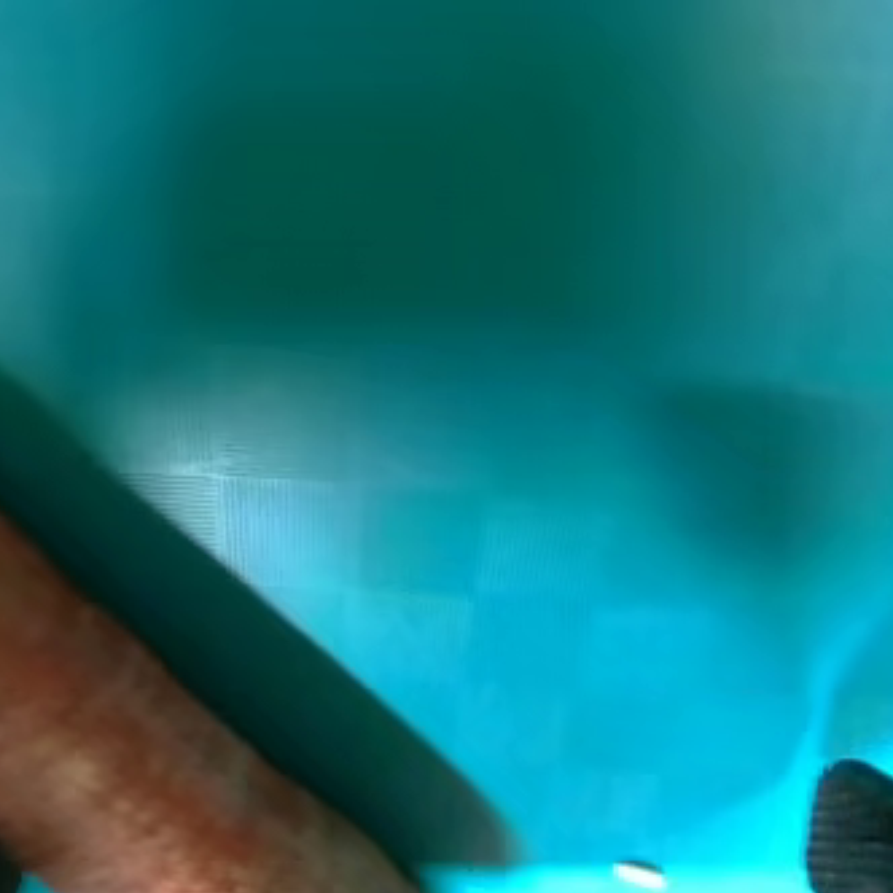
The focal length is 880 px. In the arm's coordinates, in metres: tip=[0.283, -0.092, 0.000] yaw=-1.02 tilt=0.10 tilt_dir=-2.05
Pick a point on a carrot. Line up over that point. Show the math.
Carrot: at (213, 872)
Spot straight below the gripper: (411, 755)
Error right in the image ≈ -0.019 m
Error up in the image ≈ 0.006 m (measured parallel to the ground, though from here the point appears below the landing spot)
Image right, in the arm's axes = (cos(yaw), sin(yaw)) = (cos(-1.02), sin(-1.02)) = (0.523, -0.852)
Image up, in the arm's axes = (-sin(yaw), cos(yaw)) = (0.852, 0.523)
Move = error right · image right + error up · image up = -0.019 · (0.523, -0.852) + 0.006 · (0.852, 0.523) = (-0.005, 0.019) m
Goal = tip + move = (0.283, -0.092) + (-0.005, 0.019) = (0.278, -0.073) m
Distance to move = √((-0.005)² + 0.019²) = 0.01965 m
Lined up before the move (within 0.02 m)? 0.01965 < 0.02, so yes
